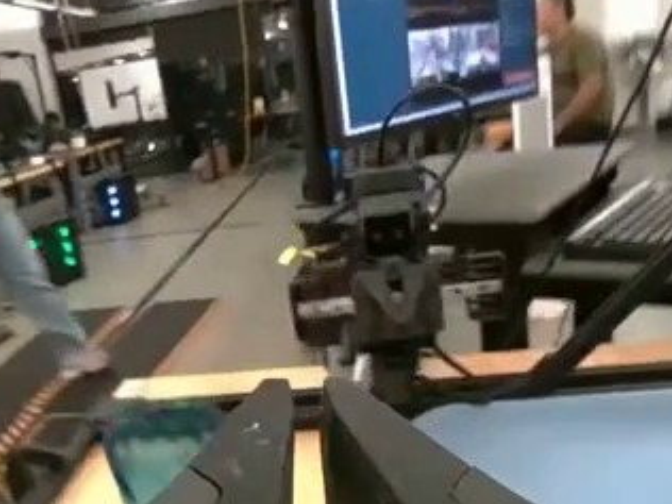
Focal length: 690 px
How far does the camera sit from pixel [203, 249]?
About 181 in.
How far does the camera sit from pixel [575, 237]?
About 41 in.
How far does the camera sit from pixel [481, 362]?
About 34 in.
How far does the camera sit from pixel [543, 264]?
About 41 in.
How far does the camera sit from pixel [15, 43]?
About 201 in.
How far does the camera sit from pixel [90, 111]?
About 208 in.
